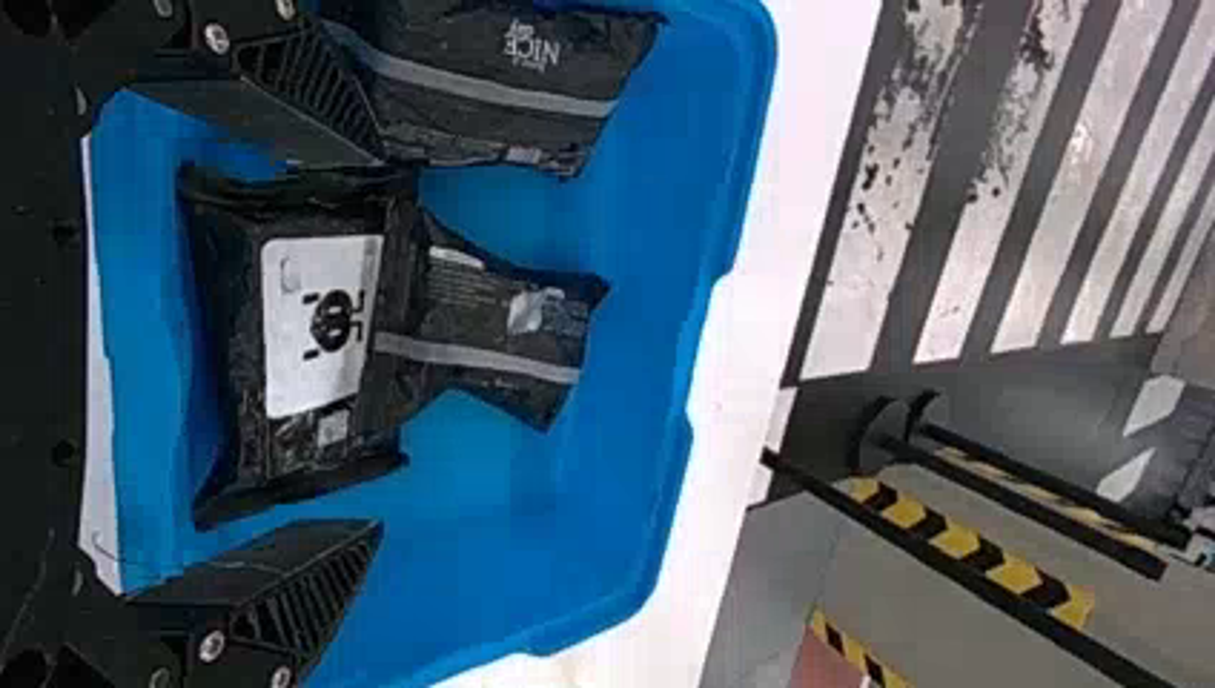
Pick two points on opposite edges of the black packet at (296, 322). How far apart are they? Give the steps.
Actual size ≈ 12.7 cm
Edge pixels: (296, 176), (296, 500)
Size in the image = 500 - 176 = 324 px
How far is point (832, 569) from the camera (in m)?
2.498
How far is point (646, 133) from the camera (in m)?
0.308
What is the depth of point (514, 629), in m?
0.312
